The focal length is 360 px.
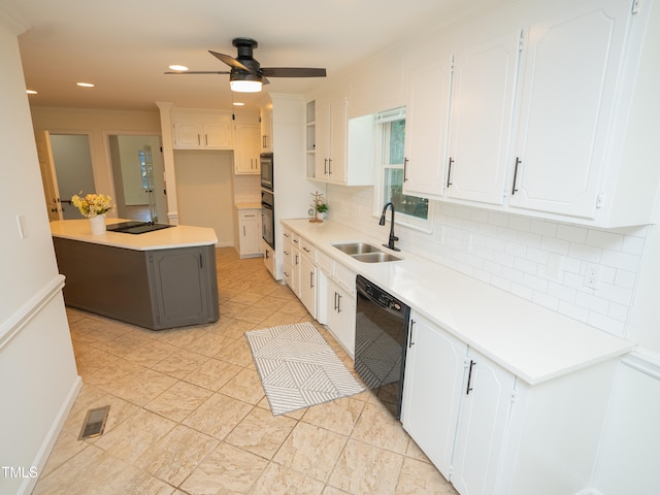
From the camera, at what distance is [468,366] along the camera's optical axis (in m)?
1.62

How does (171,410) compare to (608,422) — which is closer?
(608,422)

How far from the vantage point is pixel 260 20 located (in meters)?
2.13

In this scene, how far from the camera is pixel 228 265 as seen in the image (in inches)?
229

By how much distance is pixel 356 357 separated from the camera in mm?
2760

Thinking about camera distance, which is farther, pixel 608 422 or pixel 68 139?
pixel 68 139

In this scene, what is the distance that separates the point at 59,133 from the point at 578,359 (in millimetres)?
7271

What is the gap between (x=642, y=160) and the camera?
53.7 inches

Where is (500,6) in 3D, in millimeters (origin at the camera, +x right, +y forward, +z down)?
(822, 1713, -1160)

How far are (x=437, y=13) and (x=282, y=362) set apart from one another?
2.71m

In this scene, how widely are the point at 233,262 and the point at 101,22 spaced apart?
164 inches

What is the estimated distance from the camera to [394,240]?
306cm

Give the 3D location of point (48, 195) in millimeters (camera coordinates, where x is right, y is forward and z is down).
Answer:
(-4315, 5461, -800)

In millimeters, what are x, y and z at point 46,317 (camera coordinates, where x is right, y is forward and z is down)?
(-1785, 2242, 439)

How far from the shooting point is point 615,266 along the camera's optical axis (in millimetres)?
1587

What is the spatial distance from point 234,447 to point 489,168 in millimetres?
2131

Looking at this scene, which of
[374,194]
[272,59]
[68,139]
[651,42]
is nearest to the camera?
[651,42]

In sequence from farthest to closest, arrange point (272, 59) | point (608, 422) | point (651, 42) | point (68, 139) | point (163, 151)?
point (68, 139) → point (163, 151) → point (272, 59) → point (608, 422) → point (651, 42)

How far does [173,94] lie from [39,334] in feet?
11.3

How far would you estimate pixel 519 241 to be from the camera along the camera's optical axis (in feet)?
6.63

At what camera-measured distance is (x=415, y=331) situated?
197 centimetres

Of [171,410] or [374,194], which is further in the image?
[374,194]

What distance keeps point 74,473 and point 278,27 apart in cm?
285
